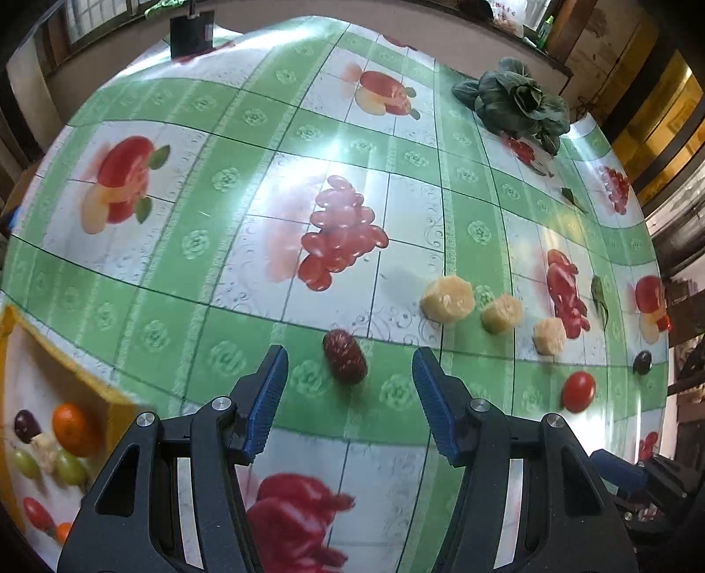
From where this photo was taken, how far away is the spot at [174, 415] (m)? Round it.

0.12 metres

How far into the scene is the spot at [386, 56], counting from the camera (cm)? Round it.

27 centimetres

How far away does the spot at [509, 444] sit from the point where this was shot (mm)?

57 millimetres

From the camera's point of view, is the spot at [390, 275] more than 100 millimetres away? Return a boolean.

True

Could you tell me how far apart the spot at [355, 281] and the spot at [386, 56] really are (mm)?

331 millimetres

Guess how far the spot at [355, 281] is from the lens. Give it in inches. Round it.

7 inches

